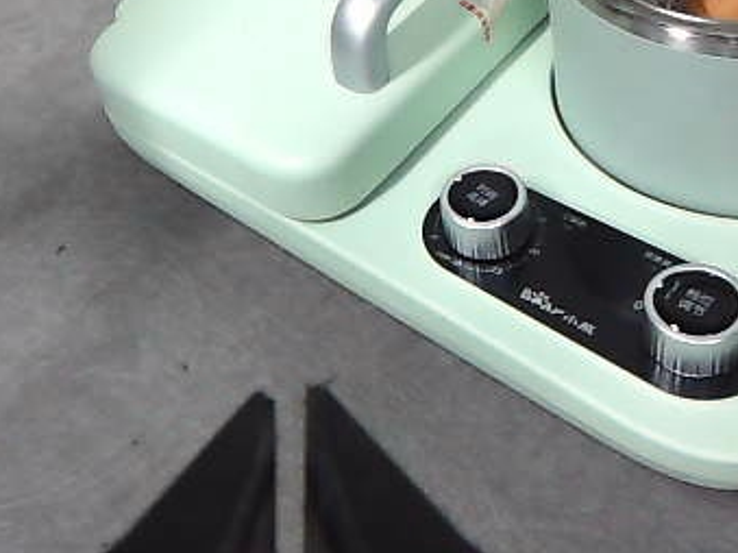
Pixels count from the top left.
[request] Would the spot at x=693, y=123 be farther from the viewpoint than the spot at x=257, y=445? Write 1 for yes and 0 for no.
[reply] 1
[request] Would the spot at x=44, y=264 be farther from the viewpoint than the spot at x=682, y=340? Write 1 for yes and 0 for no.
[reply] 1
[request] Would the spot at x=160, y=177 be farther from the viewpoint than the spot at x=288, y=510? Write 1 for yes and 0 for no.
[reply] 1
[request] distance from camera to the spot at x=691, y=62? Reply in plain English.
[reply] The range from the camera to the spot at x=691, y=62 is 32.4 centimetres.
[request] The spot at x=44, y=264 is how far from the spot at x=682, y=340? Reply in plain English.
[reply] As the crow flies, the spot at x=682, y=340 to the spot at x=44, y=264 is 31.9 centimetres.
